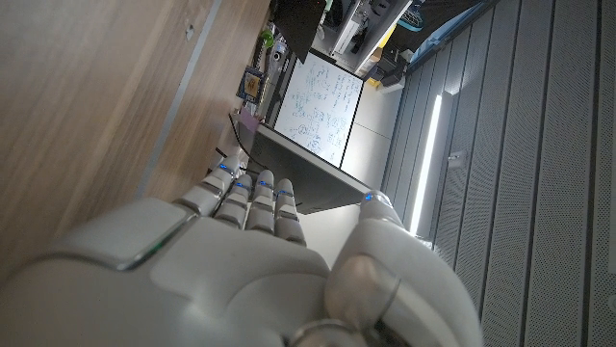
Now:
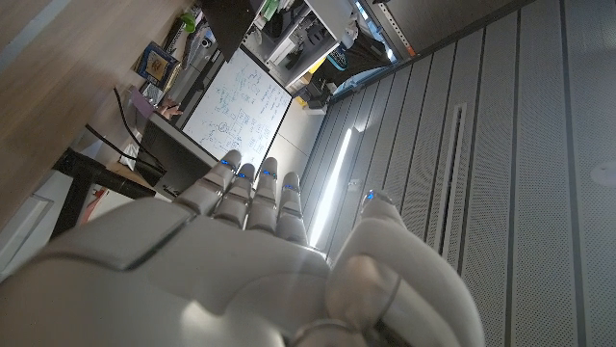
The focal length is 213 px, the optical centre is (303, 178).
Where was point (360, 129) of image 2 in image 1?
[453, 91]
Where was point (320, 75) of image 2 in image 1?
[391, 46]
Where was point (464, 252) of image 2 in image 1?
out of view
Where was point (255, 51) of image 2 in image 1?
[320, 47]
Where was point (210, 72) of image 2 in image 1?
[283, 82]
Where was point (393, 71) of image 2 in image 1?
[490, 6]
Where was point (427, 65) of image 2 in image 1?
out of view
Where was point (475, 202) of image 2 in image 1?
out of view
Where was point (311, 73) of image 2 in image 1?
[381, 48]
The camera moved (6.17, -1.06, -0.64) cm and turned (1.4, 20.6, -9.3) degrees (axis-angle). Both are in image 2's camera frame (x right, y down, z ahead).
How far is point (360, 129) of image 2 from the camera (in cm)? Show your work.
In image 1: (453, 91)
Lens distortion: small, but non-square pixels can throw off triangulation
Depth by eye ≈ 219.7 cm
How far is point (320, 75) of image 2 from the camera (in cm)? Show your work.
In image 1: (391, 46)
Lens distortion: small, but non-square pixels can throw off triangulation
Depth by eye ≈ 231.1 cm
